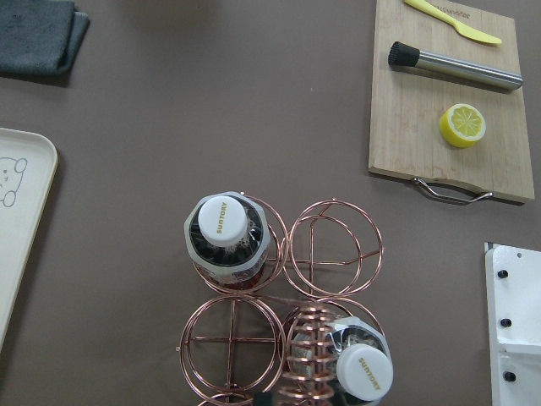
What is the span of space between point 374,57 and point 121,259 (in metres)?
0.454

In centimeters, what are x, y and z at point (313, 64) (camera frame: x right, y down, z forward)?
(6.2, -20.5, 57.2)

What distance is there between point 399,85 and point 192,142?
0.314 meters

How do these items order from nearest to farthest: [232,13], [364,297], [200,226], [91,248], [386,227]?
[200,226], [91,248], [364,297], [386,227], [232,13]

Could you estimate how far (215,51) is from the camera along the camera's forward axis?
55.0cm

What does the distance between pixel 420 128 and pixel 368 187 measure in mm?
122

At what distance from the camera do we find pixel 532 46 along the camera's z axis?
666mm

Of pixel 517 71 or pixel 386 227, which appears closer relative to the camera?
pixel 386 227

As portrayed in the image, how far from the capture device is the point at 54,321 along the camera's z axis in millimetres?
408

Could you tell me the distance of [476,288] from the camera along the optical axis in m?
0.504

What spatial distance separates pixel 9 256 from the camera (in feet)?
1.372

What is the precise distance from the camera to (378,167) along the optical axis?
51.6cm

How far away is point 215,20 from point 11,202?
360 millimetres

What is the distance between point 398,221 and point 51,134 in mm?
446

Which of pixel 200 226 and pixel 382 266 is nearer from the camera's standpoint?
pixel 200 226

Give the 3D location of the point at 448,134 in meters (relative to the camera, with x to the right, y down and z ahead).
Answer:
(0.247, -0.099, 0.547)

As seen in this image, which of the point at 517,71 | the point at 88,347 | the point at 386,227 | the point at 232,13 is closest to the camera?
the point at 88,347

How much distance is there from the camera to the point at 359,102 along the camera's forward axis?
56.5 centimetres

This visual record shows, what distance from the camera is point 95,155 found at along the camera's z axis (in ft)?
1.550

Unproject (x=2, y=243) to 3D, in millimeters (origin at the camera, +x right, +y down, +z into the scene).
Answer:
(-288, 41, 422)

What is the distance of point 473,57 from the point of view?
625 mm

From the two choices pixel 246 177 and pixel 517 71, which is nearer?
pixel 246 177

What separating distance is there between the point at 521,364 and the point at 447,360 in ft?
0.295
